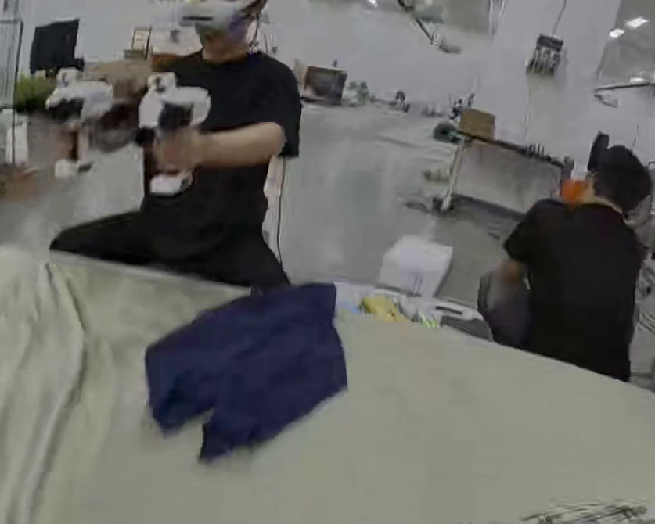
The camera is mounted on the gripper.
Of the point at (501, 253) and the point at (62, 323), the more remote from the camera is the point at (501, 253).
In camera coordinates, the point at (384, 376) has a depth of 82.0 centimeters.
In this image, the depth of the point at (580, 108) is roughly 356.5 centimeters.
